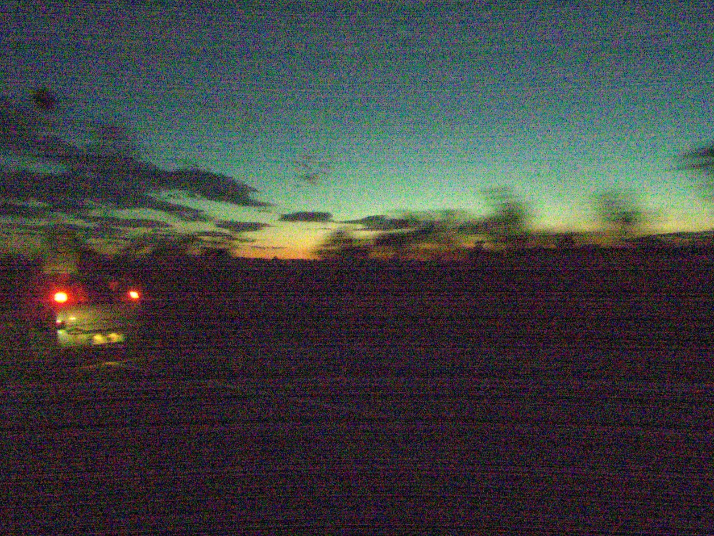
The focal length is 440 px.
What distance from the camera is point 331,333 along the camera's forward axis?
40.1ft

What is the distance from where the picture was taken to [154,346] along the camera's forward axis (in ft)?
28.0

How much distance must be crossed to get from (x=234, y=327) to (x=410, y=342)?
20.4ft

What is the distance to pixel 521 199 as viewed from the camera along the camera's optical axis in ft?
55.0

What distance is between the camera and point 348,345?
1004cm

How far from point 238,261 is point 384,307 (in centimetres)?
1474

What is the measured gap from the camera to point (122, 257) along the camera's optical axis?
33192mm

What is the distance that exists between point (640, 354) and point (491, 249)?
28.4ft

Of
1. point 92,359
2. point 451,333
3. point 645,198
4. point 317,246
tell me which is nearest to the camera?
point 92,359

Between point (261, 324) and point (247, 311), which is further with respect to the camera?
point (247, 311)

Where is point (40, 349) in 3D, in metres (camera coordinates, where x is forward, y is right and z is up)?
(7.94, -5.56, -1.37)

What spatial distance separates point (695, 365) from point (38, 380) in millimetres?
10797

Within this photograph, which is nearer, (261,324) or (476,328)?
(476,328)

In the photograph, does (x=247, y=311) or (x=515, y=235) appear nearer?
(x=515, y=235)

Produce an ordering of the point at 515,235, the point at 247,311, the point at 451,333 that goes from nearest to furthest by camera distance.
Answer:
1. the point at 451,333
2. the point at 515,235
3. the point at 247,311

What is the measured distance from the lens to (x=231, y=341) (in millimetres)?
10761

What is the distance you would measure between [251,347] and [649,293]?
12645 mm

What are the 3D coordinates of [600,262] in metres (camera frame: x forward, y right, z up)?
(14.87, 8.47, 0.18)

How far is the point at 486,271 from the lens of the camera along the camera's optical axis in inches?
677

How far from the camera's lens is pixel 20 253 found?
31.3m

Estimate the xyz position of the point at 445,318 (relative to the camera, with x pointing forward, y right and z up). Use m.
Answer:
(12.91, 2.65, -1.44)

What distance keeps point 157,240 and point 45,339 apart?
2456cm

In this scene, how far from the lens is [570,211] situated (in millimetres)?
15699
